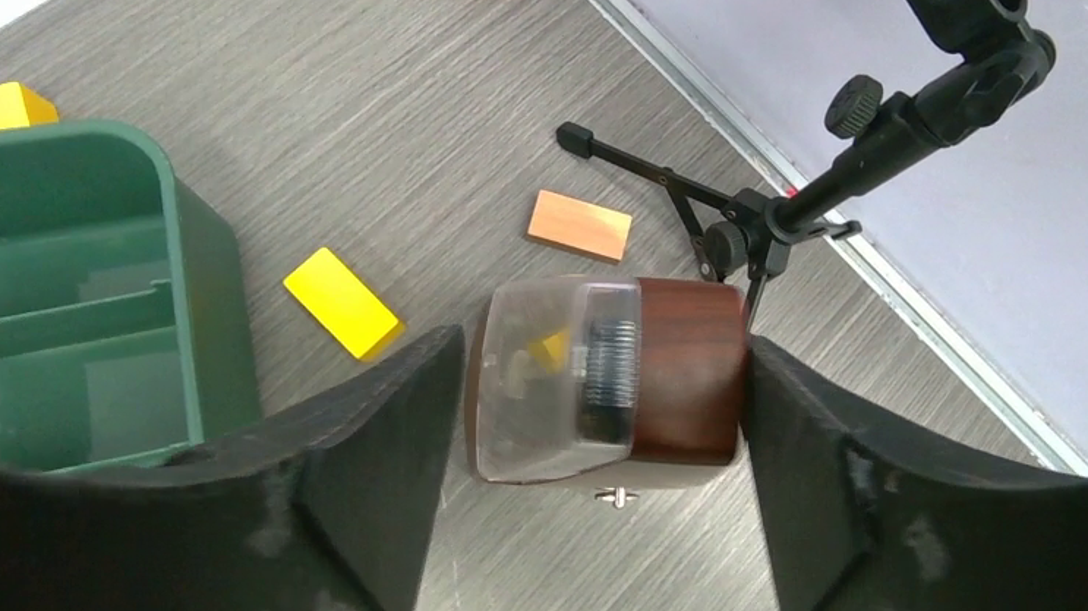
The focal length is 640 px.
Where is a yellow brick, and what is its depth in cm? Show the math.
Location: (327, 287)
Opposite edges: (303, 263), (383, 346)
Apparent size = √((383 − 303)² + (346 − 263)²) = 115 px
Physical size ≈ 5.4 cm
Depth = focal length × physical size / apparent size = 640 × 5.4 / 115 = 30.1 cm
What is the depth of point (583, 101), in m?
0.36
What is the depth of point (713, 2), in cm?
35.0
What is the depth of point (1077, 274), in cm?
30.7
